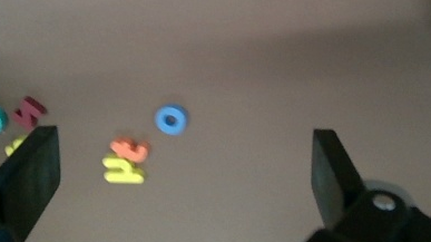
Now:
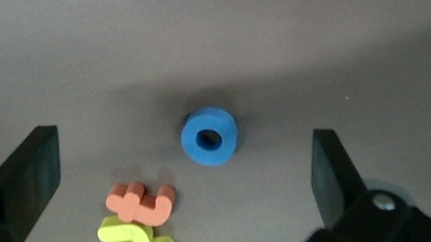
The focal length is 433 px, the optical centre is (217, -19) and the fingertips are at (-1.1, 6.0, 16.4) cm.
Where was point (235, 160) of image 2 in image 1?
[185, 133]
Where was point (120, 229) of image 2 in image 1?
[116, 160]
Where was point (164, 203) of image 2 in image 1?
[142, 150]
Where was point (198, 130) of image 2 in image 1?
[165, 115]
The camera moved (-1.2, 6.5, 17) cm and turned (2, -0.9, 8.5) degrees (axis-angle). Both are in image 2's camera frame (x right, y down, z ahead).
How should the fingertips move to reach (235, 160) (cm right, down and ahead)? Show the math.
In image 1: (185, 133)
Lens distortion: small, but the parallax is too slight for a reliable depth
Estimated depth ≈ 19.8 cm
Right of the camera = (x − centre x) × depth / focal length = (235 − 217) × 19.8 / 433 = 0.8 cm
Down from the camera = (y − centre y) × depth / focal length = (160 − (-19)) × 19.8 / 433 = 8.2 cm
From the fingertips = (right, down, depth) − fingertips = (0.8, 8.2, 19.8) − (-1.1, 6.0, 16.4) = (1.9, 2.2, 3.4) cm
Between the fingers? no
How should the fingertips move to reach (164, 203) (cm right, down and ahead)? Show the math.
In image 1: (142, 150)
Lens distortion: small
With the camera's turn undone = (142, 150) rotated by (-2, 0.9, -8.5) degrees = (175, 176)
Parallax in y = 176 − 203 = -27 px
Pixels from centre = 176 − (-19) = 195 px
Depth = (focal length × move down − pixels from centre × move ahead) / parallax = (433 × 6.5 − 195 × 17) / (-27) = (2814.5 − 3315) / (-27) = -500.5 / (-27) = 18.5 cm
Right of the camera = (x − centre x) × depth / focal length = (164 − 217) × 18.5 / 433 = -2.3 cm
Down from the camera = (y − centre y) × depth / focal length = (203 − (-19)) × 18.5 / 433 = 9.5 cm
From the fingertips = (right, down, depth) − fingertips = (-2.3, 9.5, 18.5) − (-1.1, 6.0, 16.4) = (-1.2, 3.5, 2.1) cm
Between the fingers? no
